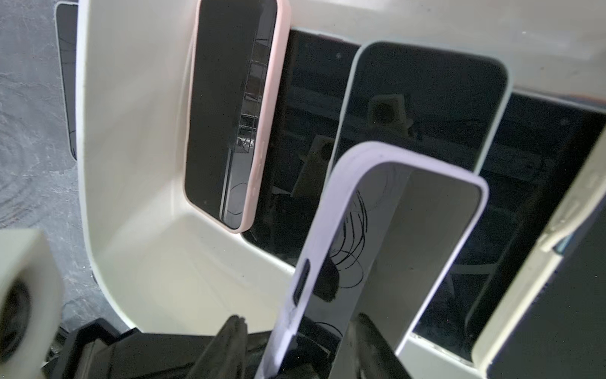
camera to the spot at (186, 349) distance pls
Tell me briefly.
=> Around 4.2 inches.
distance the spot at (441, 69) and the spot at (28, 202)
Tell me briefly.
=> Estimated: 20.7 inches.
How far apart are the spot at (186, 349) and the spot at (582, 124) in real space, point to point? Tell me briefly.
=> Around 7.8 inches, point to point.
